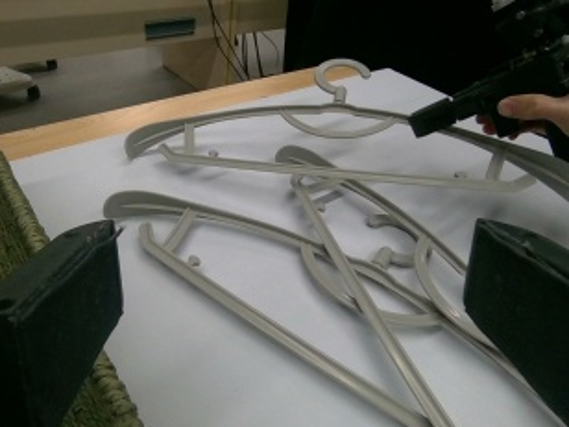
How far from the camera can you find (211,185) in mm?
392

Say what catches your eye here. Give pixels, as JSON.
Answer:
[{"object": "hangers", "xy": [337, 254]}]

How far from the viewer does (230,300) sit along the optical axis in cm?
28.1

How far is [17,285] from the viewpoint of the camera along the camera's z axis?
6.2 cm

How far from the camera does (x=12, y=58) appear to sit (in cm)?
116.7

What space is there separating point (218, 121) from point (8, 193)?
0.303m

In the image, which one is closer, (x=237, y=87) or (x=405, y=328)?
(x=405, y=328)

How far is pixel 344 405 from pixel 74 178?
1.005 feet

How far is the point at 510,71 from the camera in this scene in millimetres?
338

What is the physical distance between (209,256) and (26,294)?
263 mm

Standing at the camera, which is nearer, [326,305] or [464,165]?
[326,305]

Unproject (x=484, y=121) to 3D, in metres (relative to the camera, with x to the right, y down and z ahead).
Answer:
(0.183, -0.085, 0.384)

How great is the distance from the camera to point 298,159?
1.402ft

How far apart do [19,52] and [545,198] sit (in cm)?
140.5

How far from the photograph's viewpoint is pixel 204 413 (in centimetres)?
22.7

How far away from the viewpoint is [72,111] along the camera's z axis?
1588 mm

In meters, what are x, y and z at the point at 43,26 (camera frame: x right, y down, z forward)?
(-0.752, -0.583, 1.185)

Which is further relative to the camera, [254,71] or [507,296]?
[254,71]
